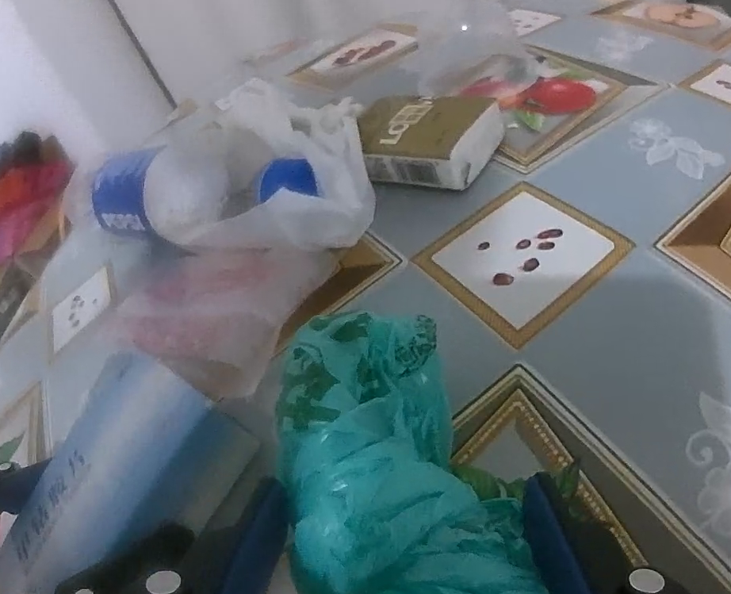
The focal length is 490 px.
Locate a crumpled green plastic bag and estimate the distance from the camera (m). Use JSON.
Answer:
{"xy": [396, 543], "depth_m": 0.089}

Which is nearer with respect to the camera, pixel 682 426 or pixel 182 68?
pixel 682 426

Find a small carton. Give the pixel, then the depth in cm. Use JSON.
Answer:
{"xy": [430, 142], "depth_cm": 21.4}

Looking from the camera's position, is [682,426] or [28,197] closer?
[682,426]

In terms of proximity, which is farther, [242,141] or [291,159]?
[242,141]

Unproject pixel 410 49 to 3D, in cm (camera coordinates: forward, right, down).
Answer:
(39.3, 3.4, -22.1)

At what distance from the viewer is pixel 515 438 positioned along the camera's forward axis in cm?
13.9

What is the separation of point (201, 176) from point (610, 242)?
8.15 inches

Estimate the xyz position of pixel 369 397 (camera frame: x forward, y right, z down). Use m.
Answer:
(0.119, 0.001, 0.025)

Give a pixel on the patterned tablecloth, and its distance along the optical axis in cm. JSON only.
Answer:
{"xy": [673, 321], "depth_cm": 14.2}

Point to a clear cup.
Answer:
(472, 44)

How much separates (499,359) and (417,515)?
0.259 ft

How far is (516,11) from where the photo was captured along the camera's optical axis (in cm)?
38.6

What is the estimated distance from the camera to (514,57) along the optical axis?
31.5 centimetres

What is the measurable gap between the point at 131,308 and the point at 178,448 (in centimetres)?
15.8

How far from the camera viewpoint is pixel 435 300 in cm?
18.8

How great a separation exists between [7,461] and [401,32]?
488 millimetres

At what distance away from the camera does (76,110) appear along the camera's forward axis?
3.383 ft

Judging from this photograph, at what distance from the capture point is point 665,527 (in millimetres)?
103

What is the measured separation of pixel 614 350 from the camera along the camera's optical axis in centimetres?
14.4

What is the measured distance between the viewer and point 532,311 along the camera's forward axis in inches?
6.58
